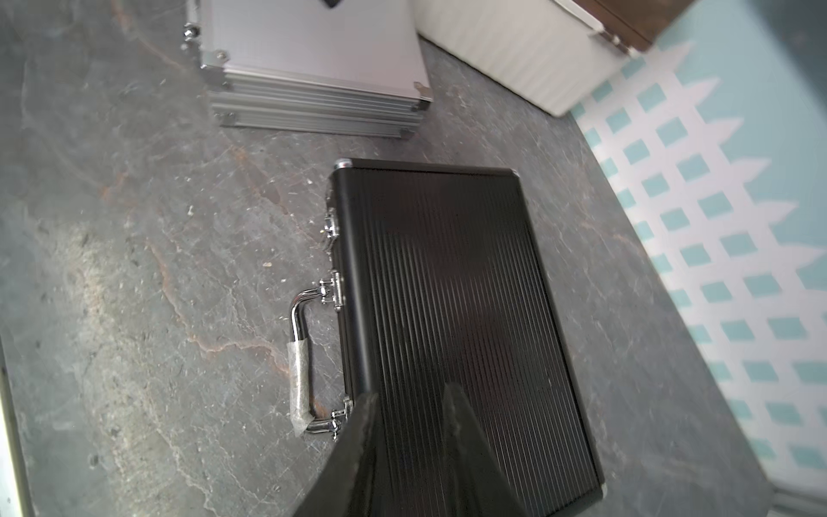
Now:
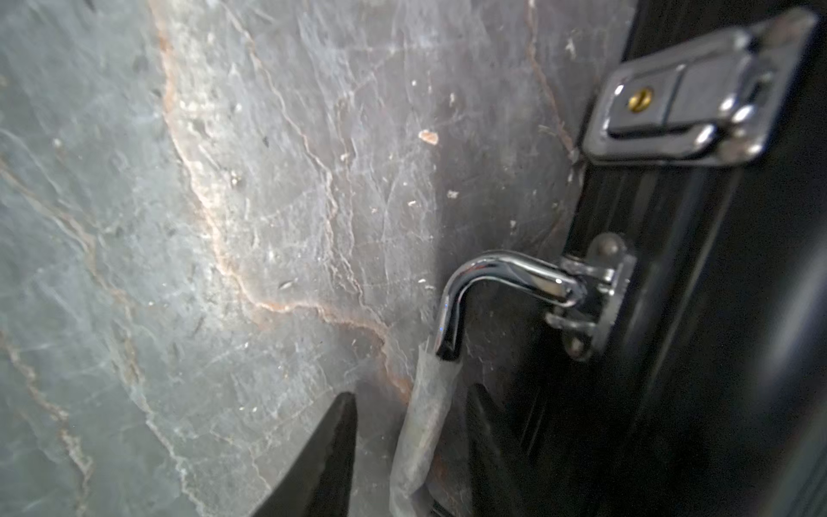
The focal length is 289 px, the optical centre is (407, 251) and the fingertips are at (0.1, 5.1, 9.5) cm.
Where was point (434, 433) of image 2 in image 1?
[302, 377]
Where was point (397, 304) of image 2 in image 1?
[272, 330]
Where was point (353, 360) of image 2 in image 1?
[258, 364]
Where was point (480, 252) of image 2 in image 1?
[303, 297]
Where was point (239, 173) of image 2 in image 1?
[193, 300]
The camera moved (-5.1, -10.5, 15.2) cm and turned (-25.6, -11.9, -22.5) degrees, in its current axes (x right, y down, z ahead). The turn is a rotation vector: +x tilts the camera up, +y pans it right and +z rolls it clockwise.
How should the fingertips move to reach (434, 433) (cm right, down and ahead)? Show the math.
Same point in image 1: (302, 377)
Lens distortion: small
Without the rotation = (302, 377) rotated by (25.6, 11.9, 22.5) degrees = (358, 208)
Disparity in y = 208 − 433 = -225 px
Pixels from centre = 208 − 251 = -43 px
Depth = (focal length × move down − pixels from centre × move ahead) ÷ disparity = (289 × (-10.5) − (-43) × 15.2) ÷ (-225) = (-3034.5 − (-653.6)) ÷ (-225) = -2380.9 ÷ (-225) = 10.6 cm
Right of the camera ≈ 1.0 cm
Down from the camera ≈ 6.2 cm
Offset = (right, down, depth) − fingertips = (1.0, 6.2, 10.6) − (0.1, 5.1, 9.5) = (0.9, 1.1, 1.1) cm
If I closed now, would that point be between the fingertips? maybe
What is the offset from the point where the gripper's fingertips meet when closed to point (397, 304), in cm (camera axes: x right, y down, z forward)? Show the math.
Same point in image 1: (272, 330)
Lens distortion: small
Without the rotation = (272, 330) rotated by (25.6, 11.9, 22.5) degrees = (344, 157)
Disparity in y = 157 − 304 = -147 px
Pixels from centre = 157 − 251 = -94 px
Depth = (focal length × move down − pixels from centre × move ahead) ÷ disparity = (289 × (-10.5) − (-94) × 15.2) ÷ (-147) = (-3034.5 − (-1428.8)) ÷ (-147) = -1605.7 ÷ (-147) = 10.9 cm
Right of the camera = (x − centre x) × depth ÷ focal length = (397 − 407) × 10.9 ÷ 289 = -0.4 cm
Down from the camera = (y − centre y) × depth ÷ focal length = (304 − 251) × 10.9 ÷ 289 = 2.0 cm
Offset = (right, down, depth) − fingertips = (-0.4, 2.0, 10.9) − (0.1, 5.1, 9.5) = (-0.5, -3.1, 1.4) cm
If I closed now, would that point be between the fingertips? no
